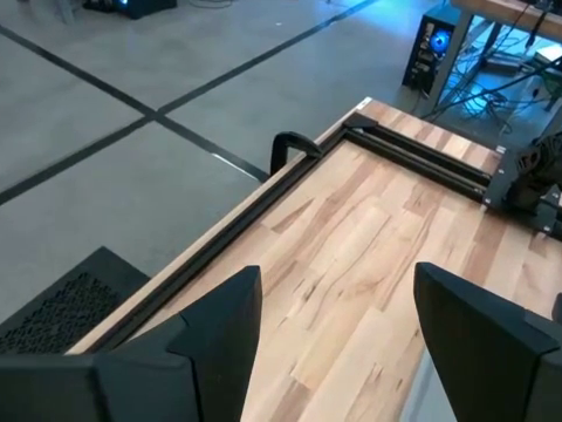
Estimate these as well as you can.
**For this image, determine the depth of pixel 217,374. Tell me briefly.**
Pixel 217,374 appears at a camera distance of 69 mm.

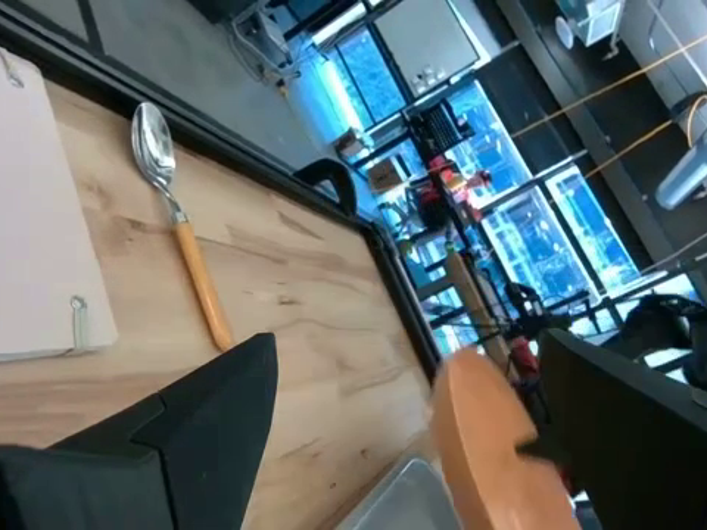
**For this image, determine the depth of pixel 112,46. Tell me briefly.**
Pixel 112,46 appears at a camera distance of 2110 mm.

